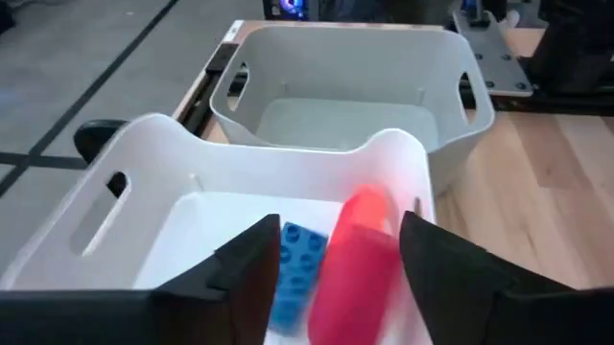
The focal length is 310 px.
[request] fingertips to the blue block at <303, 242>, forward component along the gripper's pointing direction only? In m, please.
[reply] 0.089 metres.
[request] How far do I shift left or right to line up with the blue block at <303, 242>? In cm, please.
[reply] Left by 1.5 centimetres.
